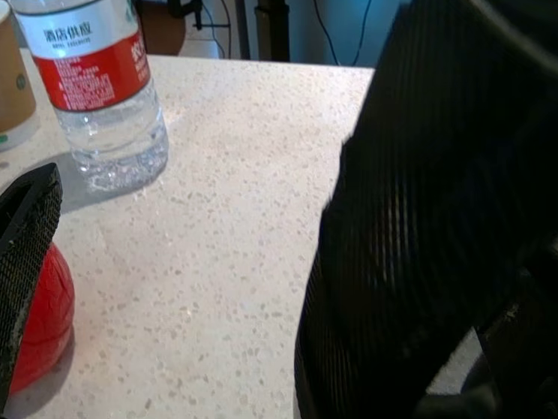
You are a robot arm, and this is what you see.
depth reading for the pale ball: not in the image
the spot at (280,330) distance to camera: 232 mm
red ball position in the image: (54,305)
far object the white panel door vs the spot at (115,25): no white panel door in this image
